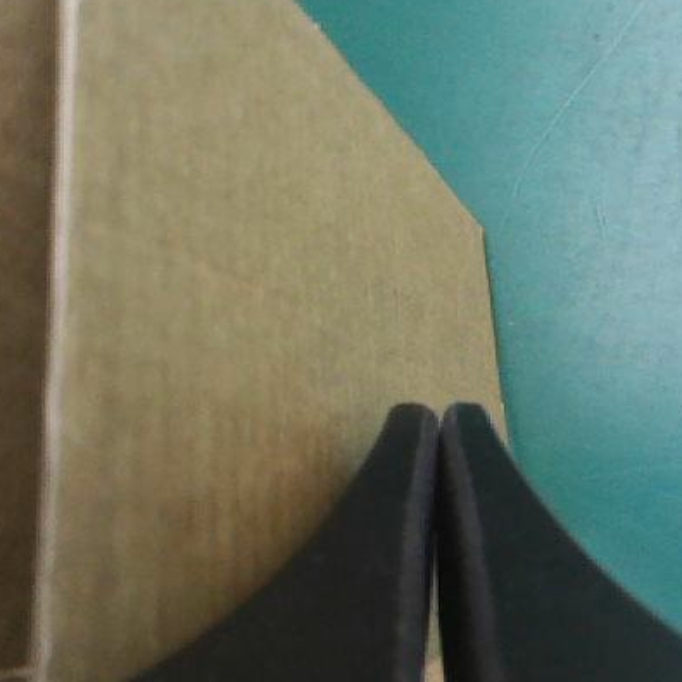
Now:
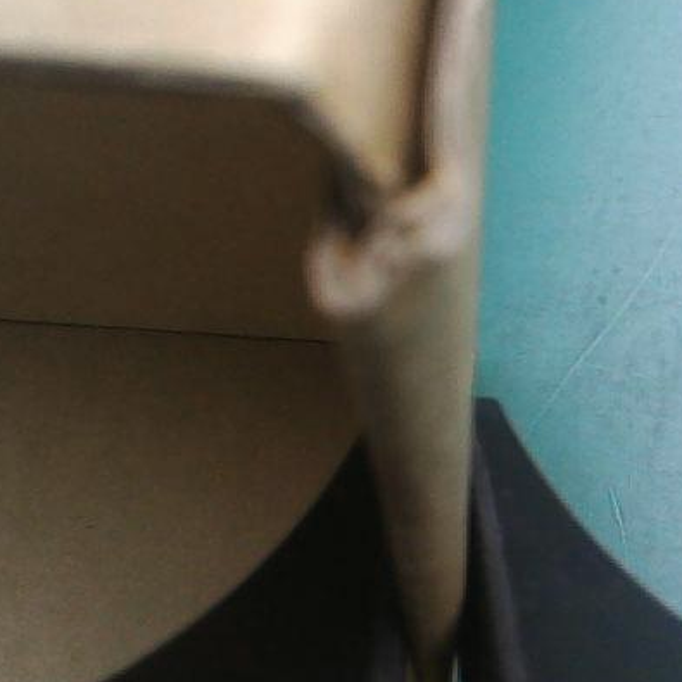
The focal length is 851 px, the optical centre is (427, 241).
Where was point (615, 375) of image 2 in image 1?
[604, 105]
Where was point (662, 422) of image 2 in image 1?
[642, 143]
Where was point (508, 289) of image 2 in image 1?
[512, 30]
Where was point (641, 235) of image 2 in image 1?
out of view
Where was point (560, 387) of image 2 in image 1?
[556, 117]
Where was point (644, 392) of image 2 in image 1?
[629, 119]
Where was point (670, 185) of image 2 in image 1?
out of view
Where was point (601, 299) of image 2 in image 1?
[595, 36]
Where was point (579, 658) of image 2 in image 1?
on the gripper
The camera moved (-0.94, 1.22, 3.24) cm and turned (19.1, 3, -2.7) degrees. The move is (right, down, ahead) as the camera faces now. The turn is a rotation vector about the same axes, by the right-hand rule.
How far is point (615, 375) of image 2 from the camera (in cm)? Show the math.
Same point in image 1: (604, 105)
Lens distortion: small
Corrected for the turn = (604, 105) rotated by (-19.1, -3, 2.7) degrees = (558, 399)
Parallax in x = 558 − 615 = -57 px
Pixels from centre = 558 − 427 = 131 px
Depth = (focal length × move right − pixels from centre × move ahead) / parallax = (851 × (-0.94) − 131 × 3.24) / (-57) = (-799.94 − 424.44) / (-57) = -1224.38 / (-57) = 21.5 cm
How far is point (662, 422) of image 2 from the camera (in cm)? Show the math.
Same point in image 1: (642, 143)
Lens distortion: small
Corrected for the turn = (642, 143) rotated by (-19.1, -3, 2.7) degrees = (596, 439)
Parallax in x = 596 − 662 = -66 px
Pixels from centre = 596 − 427 = 169 px
Depth = (focal length × move right − pixels from centre × move ahead) / parallax = (851 × (-0.94) − 169 × 3.24) / (-66) = (-799.94 − 547.56) / (-66) = -1347.5 / (-66) = 20.4 cm
